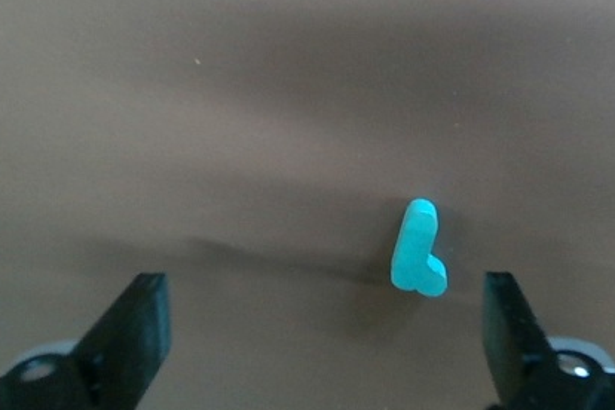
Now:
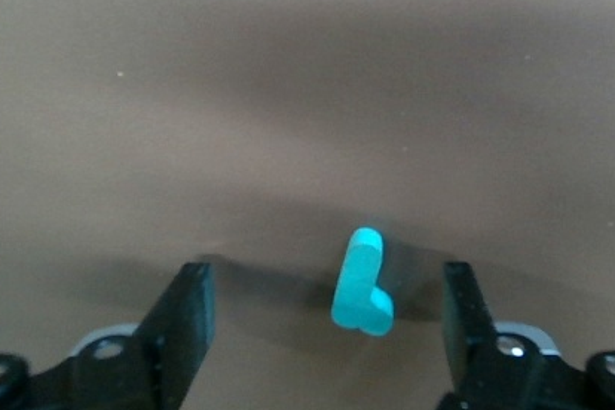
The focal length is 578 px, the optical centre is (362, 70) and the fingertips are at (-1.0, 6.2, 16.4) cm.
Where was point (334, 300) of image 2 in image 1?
[393, 264]
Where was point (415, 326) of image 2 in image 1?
[467, 289]
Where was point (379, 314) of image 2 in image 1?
[434, 277]
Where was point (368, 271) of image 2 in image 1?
[424, 239]
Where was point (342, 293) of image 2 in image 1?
[400, 257]
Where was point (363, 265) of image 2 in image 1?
[419, 233]
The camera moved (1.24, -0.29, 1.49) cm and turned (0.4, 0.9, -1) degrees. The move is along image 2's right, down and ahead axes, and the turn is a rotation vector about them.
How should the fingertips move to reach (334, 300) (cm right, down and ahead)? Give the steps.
Match in image 1: (393, 264)
Lens distortion: small
Corrected for the turn = (393, 264) rotated by (-0.4, -0.9, 1) degrees = (381, 269)
Disparity in x = 381 - 334 = 47 px
Pixels from centre = 381 - 362 = 19 px
Depth = (focal length * move right - pixels from centre * move ahead) / disparity = (578 * 1.24 - 19 * 1.49) / 47 = (716.72 - 28.31) / 47 = 688.41 / 47 = 14.6 cm
Right of the camera = (x - centre x) * depth / focal length = (334 - 362) * 14.6 / 578 = -0.7 cm
Down from the camera = (y - centre y) * depth / focal length = (300 - 70) * 14.6 / 578 = 5.8 cm
Offset = (right, down, depth) - fingertips = (-0.7, 5.8, 14.6) - (-1.0, 6.2, 16.4) = (0.3, -0.4, -1.8) cm
Between the fingers? yes
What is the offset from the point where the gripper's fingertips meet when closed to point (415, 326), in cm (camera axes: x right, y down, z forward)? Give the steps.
Match in image 1: (467, 289)
Lens distortion: small
Corrected for the turn = (467, 289) rotated by (-0.4, -0.9, 1) degrees = (454, 295)
Disparity in x = 454 - 415 = 39 px
Pixels from centre = 454 - 362 = 92 px
Depth = (focal length * move right - pixels from centre * move ahead) / disparity = (578 * 1.24 - 92 * 1.49) / 39 = (716.72 - 137.08) / 39 = 579.64 / 39 = 14.9 cm
Right of the camera = (x - centre x) * depth / focal length = (415 - 362) * 14.9 / 578 = 1.4 cm
Down from the camera = (y - centre y) * depth / focal length = (326 - 70) * 14.9 / 578 = 6.6 cm
Offset = (right, down, depth) - fingertips = (1.4, 6.6, 14.9) - (-1.0, 6.2, 16.4) = (2.4, 0.4, -1.5) cm
Between the fingers? maybe
